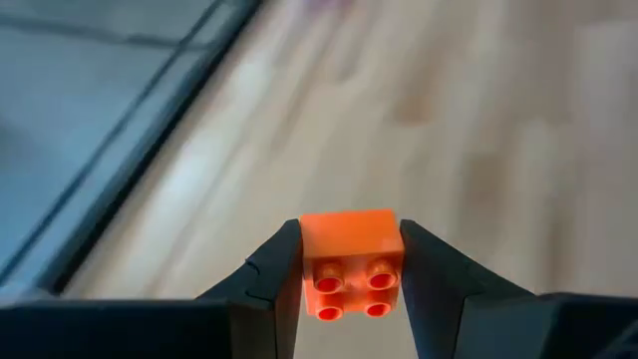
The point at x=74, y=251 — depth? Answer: Roughly 32.3 centimeters.
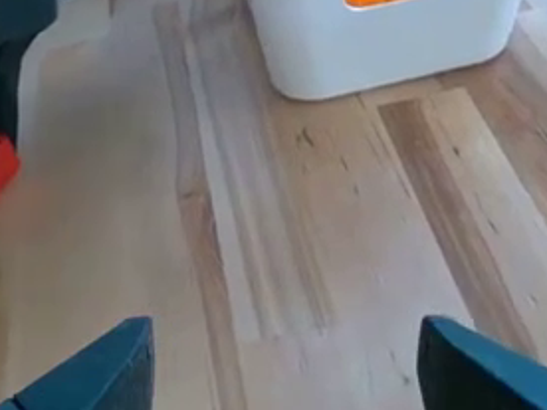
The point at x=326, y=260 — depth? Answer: Roughly 26.4 centimeters.
